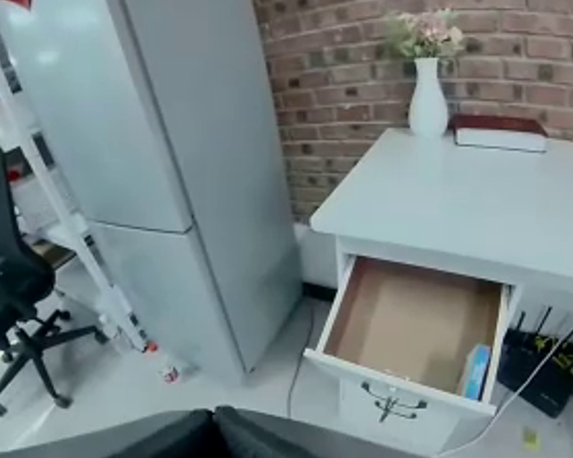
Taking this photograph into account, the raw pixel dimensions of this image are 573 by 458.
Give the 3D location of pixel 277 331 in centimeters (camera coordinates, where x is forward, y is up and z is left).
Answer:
(138.5, -45.9, 3.2)

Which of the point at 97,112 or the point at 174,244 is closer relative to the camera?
the point at 97,112

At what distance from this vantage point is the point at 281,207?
125.4 centimetres

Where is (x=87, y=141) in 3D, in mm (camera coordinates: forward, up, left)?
(743, 256, 535)

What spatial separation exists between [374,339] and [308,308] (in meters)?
0.874

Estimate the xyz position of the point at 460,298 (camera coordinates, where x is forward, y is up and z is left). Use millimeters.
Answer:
(662, -141, -382)

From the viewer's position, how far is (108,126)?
26.48 inches

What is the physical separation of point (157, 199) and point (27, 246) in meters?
0.855

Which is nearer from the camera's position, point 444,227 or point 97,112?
point 444,227

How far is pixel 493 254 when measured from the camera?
18.15 inches

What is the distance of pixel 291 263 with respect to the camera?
141.9cm

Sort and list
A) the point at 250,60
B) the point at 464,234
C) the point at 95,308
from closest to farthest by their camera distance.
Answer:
the point at 464,234, the point at 250,60, the point at 95,308

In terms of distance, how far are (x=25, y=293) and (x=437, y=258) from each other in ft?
4.634

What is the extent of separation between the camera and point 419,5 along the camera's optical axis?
0.831 meters

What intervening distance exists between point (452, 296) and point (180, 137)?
716 mm

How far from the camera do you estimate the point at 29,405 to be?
1.042 meters

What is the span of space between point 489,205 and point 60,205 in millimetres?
1245

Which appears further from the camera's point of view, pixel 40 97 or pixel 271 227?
pixel 271 227

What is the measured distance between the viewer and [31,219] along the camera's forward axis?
114.4cm

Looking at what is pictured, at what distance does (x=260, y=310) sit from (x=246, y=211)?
0.416 meters

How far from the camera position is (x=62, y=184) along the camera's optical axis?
0.985 metres

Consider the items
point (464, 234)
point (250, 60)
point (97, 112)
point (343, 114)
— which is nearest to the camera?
point (464, 234)

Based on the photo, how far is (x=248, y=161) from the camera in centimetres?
100.2
